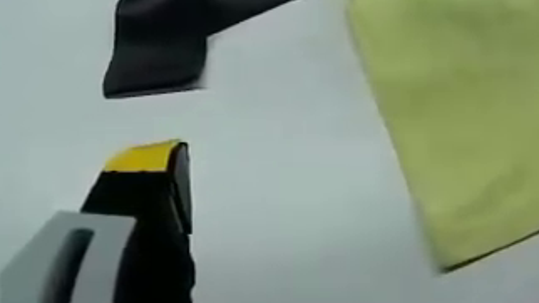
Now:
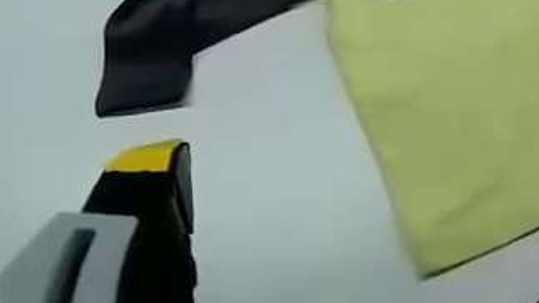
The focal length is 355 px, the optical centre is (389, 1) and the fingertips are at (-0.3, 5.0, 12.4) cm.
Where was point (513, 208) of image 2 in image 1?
[531, 201]
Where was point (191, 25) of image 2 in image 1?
[206, 7]
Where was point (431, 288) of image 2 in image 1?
[449, 281]
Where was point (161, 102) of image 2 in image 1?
[173, 84]
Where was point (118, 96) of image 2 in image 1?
[127, 76]
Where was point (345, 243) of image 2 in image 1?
[362, 233]
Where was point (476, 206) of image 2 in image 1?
[494, 199]
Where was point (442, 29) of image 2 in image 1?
[462, 19]
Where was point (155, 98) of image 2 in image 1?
[167, 79]
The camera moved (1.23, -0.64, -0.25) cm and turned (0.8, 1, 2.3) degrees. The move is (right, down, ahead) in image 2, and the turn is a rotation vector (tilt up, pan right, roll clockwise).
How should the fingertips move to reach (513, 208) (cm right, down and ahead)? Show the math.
Match in image 1: (531, 201)
Lens distortion: too large to triangulate
Depth ≈ 17.9 cm
Right of the camera ≈ 7.5 cm
Down from the camera ≈ 12.6 cm
Offset = (right, down, depth) − fingertips = (7.5, 12.6, 17.9) − (-0.3, 5.0, 12.4) = (7.8, 7.6, 5.5) cm
Between the fingers? no
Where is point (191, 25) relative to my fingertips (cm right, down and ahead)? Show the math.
Match in image 1: (206, 7)
Lens distortion: too large to triangulate
Depth ≈ 27.1 cm
Right of the camera ≈ -17.0 cm
Down from the camera ≈ 2.1 cm
Offset = (right, down, depth) − fingertips = (-17.0, 2.1, 27.1) − (-0.3, 5.0, 12.4) = (-16.7, -2.9, 14.7) cm
Between the fingers? no
